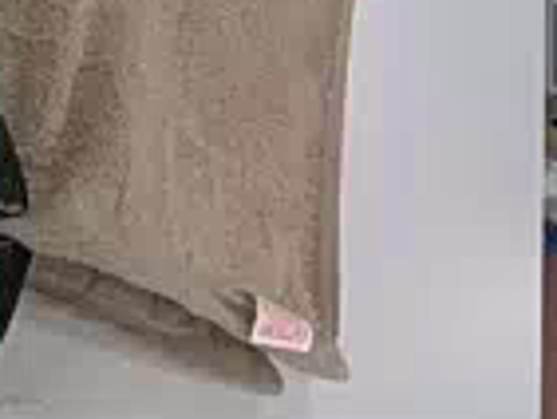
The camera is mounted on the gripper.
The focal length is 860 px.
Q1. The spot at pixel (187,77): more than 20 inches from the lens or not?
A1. no

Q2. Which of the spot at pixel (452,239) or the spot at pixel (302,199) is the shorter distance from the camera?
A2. the spot at pixel (302,199)

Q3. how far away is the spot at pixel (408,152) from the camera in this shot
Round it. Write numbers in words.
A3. sixteen inches

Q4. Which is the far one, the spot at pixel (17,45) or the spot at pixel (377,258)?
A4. the spot at pixel (377,258)

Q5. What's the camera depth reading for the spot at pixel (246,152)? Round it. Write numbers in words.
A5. twelve inches

